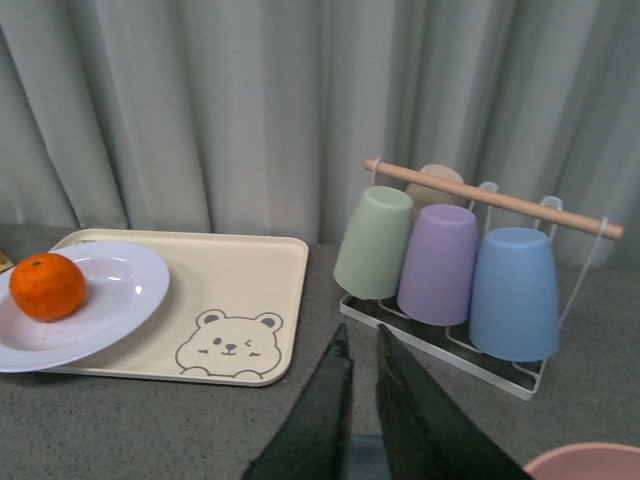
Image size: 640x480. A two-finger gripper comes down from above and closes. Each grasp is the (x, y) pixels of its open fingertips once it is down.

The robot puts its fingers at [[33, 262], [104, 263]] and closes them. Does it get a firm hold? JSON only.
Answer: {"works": false, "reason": "misses"}

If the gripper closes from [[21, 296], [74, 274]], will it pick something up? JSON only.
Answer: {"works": false, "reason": "too_narrow"}

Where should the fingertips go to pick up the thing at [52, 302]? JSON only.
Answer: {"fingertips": [[3, 302], [89, 270]]}

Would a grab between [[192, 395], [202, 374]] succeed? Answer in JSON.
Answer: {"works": true}

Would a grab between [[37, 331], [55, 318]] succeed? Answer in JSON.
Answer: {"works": false, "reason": "misses"}

